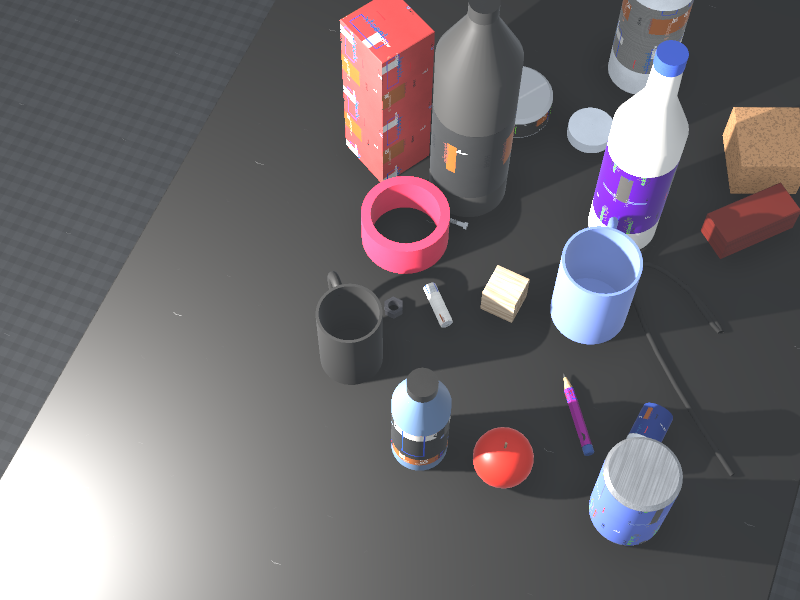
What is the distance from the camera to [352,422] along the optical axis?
4.457 feet

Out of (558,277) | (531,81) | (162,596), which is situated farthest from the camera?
(531,81)

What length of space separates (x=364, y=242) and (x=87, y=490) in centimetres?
39.5

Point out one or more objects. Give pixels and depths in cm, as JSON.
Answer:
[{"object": "battery", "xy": [438, 305], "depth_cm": 140.8}]

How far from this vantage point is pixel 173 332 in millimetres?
1407

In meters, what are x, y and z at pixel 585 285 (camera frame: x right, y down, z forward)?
(0.203, -0.016, 1.433)

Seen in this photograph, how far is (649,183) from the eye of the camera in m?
1.334

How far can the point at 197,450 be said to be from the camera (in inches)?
52.87

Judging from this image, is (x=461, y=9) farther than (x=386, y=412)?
Yes

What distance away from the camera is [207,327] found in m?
1.410

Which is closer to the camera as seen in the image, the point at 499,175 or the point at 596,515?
the point at 596,515

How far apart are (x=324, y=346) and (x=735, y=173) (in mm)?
513

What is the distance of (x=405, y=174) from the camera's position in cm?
150.5

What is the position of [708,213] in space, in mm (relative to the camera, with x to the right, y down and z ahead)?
(339, -95, 1438)

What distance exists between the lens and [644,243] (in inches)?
57.18

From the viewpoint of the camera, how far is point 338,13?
1.616 metres

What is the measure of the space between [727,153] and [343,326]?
0.493m

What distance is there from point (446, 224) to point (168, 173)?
3.325 ft
